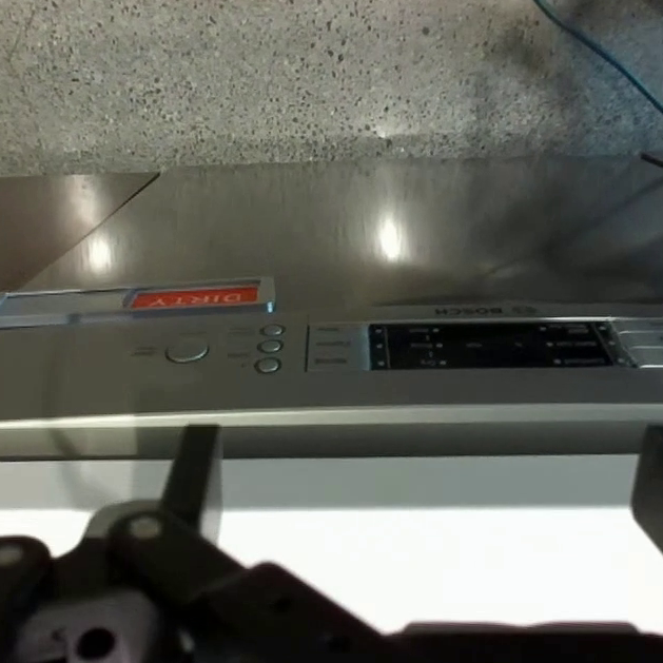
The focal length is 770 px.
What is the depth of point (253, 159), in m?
1.095
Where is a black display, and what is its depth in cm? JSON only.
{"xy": [412, 345], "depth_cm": 37.7}
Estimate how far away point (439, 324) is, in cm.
39.4
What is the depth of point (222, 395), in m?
0.349
